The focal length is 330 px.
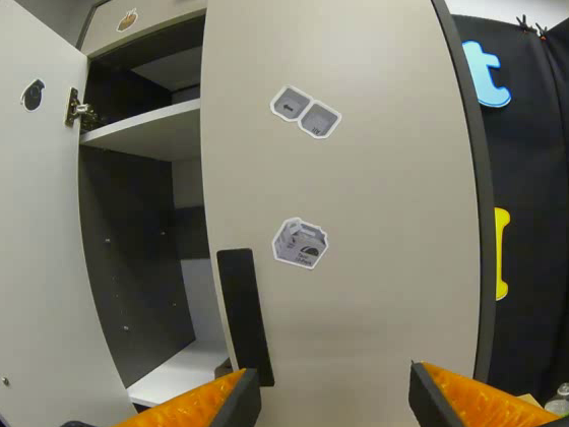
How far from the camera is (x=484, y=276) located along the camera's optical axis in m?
0.25

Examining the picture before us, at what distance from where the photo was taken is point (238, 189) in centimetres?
28.8

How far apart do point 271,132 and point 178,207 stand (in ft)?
1.48

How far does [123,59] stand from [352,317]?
53.2 centimetres

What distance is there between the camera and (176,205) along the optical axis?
2.214 ft

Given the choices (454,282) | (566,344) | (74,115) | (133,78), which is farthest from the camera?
(566,344)

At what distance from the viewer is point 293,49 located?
0.929 ft

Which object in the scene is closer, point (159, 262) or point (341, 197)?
point (341, 197)

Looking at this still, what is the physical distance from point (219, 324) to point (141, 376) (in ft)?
0.76

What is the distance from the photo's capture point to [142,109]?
551mm

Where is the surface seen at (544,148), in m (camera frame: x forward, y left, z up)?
(0.808, -0.845, 0.258)

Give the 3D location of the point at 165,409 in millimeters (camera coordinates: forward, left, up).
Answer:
(97, 48, -82)

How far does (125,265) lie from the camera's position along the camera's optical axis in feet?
1.62

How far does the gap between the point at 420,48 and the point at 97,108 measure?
0.46 m

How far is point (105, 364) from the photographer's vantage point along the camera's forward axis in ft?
1.25

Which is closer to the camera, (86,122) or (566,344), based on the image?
(86,122)

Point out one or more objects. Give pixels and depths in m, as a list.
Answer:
- inner shelf [149, 129]: 0.414 m
- small bottle [560, 399]: 0.356 m

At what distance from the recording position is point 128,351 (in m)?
0.45
